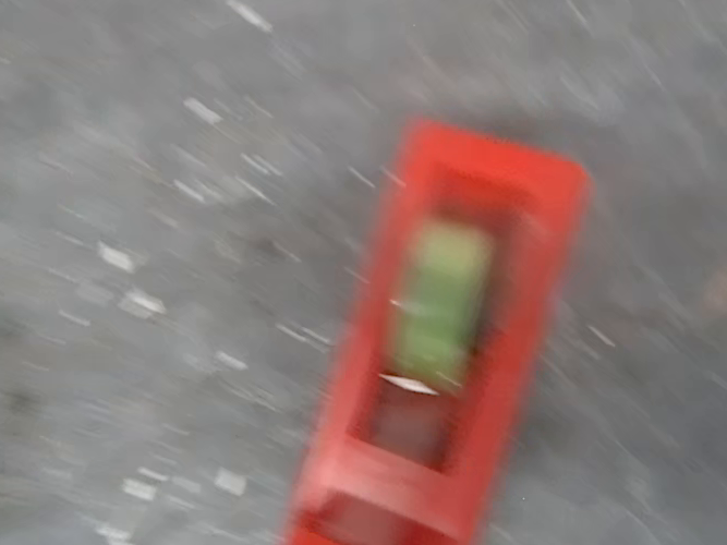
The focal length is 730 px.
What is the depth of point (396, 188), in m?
0.32
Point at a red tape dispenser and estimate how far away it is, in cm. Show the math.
Location: (482, 203)
Edges: (338, 355), (518, 411)
Span in pixels = sqrt((518 - 338)^2 + (411 - 355)^2) = 189 px
Real span: about 5.9 cm
Depth = focal length * real span / span in pixels = 730 * 5.9 / 189 = 22.8 cm
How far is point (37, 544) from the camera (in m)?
0.29
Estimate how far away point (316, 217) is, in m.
0.32
